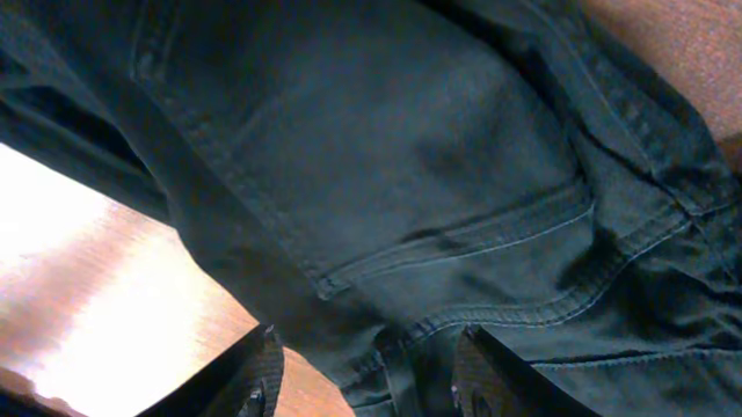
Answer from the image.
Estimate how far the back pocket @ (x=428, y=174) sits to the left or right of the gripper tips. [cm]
3.3 cm right.

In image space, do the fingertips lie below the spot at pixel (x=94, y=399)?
No.

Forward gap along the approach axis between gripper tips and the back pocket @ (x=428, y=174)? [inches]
4.9 in.

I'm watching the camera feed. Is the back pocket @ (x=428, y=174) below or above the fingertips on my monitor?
Above.

